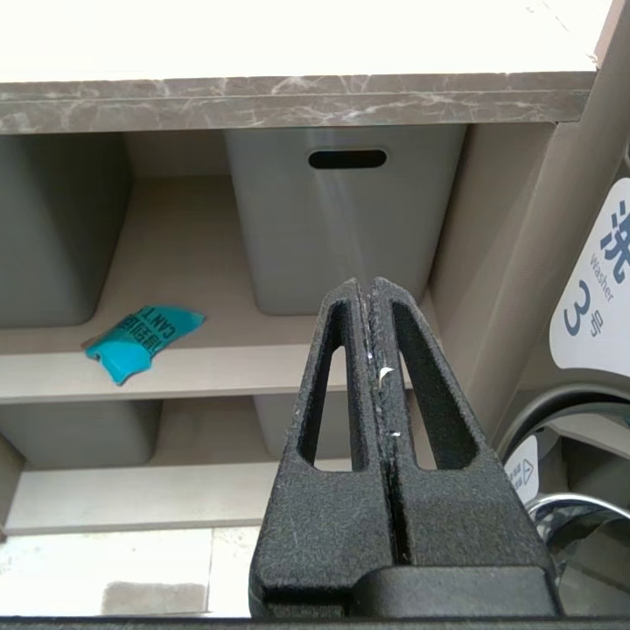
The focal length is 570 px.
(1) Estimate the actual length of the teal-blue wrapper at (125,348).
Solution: close to 12.5 centimetres
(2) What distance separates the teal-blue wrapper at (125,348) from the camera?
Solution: 71.2 centimetres.
